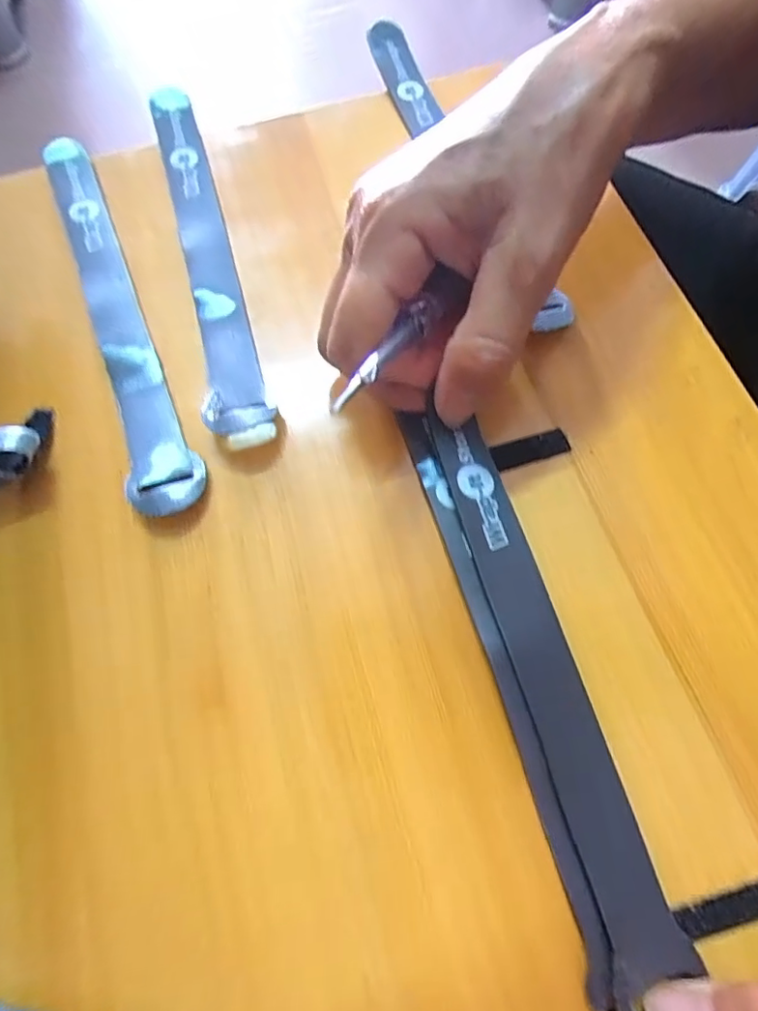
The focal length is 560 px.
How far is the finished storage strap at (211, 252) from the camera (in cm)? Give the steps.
Opposite edges: (153, 96), (249, 447)
Actual size: about 15.4 cm
Size in pixels = sqrt((249 - 153)^2 + (447 - 96)^2) = 364 px
Distance = focal length * actual size / size in pixels = 560 * 15.4 / 364 = 23.7 cm
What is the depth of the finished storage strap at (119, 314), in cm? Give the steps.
Opposite edges: (78, 143), (173, 516)
Actual size: about 15.9 cm
Size in pixels = sqrt((173 - 78)^2 + (516 - 143)^2) = 385 px
Distance = focal length * actual size / size in pixels = 560 * 15.9 / 385 = 23.1 cm
